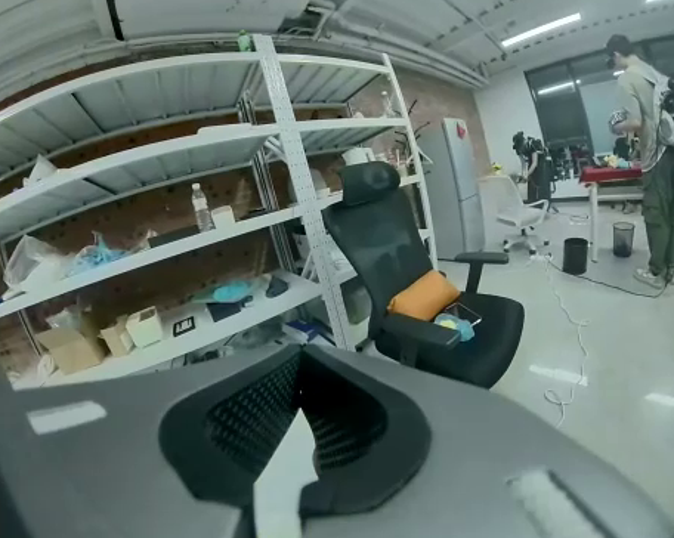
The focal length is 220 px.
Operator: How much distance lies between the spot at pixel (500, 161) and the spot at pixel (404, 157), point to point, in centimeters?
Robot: 283.6 centimeters
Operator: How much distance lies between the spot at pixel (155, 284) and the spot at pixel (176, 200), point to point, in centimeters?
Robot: 58.8 centimeters
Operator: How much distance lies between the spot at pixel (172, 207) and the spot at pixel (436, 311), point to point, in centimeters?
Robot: 162.8 centimeters
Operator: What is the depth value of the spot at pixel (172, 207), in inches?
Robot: 46.7 inches
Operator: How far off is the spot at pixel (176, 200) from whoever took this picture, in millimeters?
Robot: 1193 millimeters
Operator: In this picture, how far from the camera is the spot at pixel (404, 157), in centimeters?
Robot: 228.2 centimeters
